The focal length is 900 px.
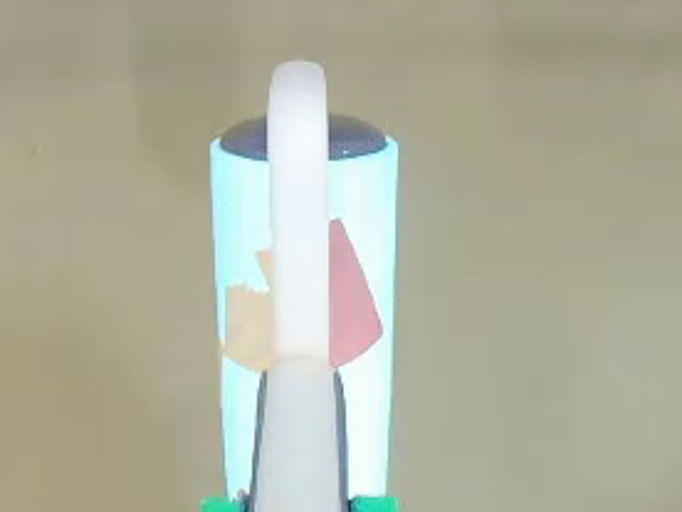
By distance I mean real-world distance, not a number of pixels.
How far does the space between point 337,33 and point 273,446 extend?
312 mm

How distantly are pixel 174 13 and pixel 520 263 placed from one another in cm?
22.0

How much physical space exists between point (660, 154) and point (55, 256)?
1.095 ft

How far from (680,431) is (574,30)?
256mm

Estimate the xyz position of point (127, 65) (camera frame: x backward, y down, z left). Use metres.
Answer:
(-0.390, -0.087, 0.095)

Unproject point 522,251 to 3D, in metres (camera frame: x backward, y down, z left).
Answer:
(-0.472, -0.003, -0.097)

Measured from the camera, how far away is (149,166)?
15.79 inches

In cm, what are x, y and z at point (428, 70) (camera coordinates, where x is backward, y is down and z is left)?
(-43.8, -9.2, -4.4)

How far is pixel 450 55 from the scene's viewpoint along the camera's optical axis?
44.0cm

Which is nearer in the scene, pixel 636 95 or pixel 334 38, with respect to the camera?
pixel 334 38

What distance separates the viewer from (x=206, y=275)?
416mm

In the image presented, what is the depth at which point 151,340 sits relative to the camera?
0.413 metres

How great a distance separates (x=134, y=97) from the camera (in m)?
0.394

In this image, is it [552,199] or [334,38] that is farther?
[552,199]

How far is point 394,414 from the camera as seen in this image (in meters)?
0.459

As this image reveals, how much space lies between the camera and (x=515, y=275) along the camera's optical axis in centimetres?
47.3

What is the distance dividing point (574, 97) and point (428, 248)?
0.116 m

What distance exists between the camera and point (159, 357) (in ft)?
1.363

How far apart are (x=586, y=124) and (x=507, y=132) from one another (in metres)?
0.050

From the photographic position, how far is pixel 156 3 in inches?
15.37
